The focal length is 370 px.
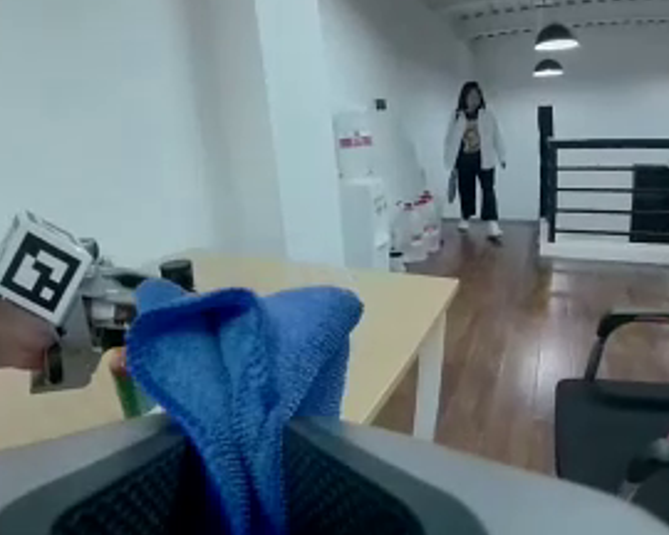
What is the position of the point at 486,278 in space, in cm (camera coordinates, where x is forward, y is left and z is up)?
(289.1, -117.3, -9.5)

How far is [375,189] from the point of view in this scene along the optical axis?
2227 mm

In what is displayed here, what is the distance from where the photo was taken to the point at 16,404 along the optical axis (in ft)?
1.58

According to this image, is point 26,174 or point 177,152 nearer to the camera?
point 26,174

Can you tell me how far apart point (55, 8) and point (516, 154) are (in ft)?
19.31

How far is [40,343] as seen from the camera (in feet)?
0.84

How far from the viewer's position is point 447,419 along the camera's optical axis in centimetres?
149.8

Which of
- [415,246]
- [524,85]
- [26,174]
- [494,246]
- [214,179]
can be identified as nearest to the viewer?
[26,174]

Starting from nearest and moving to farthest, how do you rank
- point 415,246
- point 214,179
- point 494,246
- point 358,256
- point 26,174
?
point 26,174
point 214,179
point 358,256
point 415,246
point 494,246

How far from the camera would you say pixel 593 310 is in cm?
223.3

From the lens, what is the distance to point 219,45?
1356 mm

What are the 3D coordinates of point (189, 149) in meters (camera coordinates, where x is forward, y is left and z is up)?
(1.348, 0.563, 0.468)

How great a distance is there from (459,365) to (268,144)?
1.38 metres

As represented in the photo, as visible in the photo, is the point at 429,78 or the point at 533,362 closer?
the point at 533,362

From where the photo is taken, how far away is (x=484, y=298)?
8.408ft

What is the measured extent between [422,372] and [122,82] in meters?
1.31

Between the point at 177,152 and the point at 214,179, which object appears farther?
the point at 214,179

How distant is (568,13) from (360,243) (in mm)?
5210

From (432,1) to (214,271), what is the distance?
488.0 centimetres

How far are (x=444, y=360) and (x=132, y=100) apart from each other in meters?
1.82

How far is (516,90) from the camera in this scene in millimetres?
5099

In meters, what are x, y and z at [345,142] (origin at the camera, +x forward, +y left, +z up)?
(2.143, -0.081, 0.732)

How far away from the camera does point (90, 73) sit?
941mm
